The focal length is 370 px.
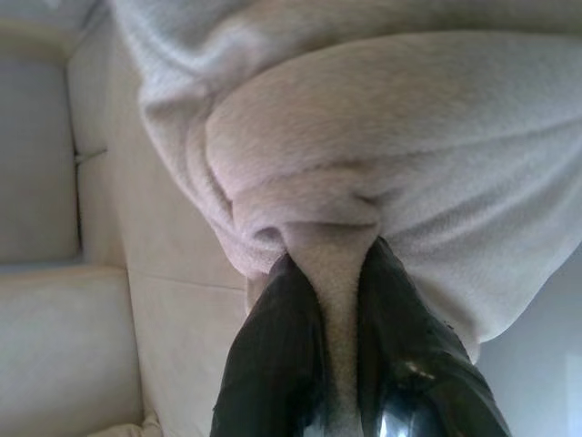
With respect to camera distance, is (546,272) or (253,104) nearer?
(253,104)

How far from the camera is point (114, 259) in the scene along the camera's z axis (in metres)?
0.861

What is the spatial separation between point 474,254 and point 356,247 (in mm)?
62

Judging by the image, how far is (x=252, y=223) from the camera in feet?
0.250

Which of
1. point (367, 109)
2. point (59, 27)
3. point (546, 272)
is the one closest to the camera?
point (367, 109)

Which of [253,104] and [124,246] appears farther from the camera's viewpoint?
[124,246]

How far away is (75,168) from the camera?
1.043 metres

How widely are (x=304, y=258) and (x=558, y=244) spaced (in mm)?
107

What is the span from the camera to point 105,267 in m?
0.797

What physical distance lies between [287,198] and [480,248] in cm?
7.4

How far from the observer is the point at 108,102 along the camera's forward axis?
815 mm

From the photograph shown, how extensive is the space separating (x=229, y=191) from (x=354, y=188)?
29 millimetres

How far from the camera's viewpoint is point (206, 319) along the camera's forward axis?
0.528 metres

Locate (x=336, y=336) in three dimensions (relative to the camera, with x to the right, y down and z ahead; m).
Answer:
(0.009, 0.021, 0.067)

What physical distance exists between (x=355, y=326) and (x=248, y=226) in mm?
29

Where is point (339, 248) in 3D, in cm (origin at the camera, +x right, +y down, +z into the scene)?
(1.0, 0.5, 7.0)

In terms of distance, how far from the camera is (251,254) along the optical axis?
0.086 metres

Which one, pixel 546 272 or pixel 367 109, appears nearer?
pixel 367 109

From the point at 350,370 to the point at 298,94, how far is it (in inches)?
2.05

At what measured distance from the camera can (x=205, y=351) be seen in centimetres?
53.8

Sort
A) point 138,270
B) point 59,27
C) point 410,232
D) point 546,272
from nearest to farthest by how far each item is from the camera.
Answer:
point 410,232 → point 546,272 → point 138,270 → point 59,27

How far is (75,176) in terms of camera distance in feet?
3.438

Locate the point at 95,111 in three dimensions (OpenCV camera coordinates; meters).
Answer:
(-0.482, -0.269, 0.894)
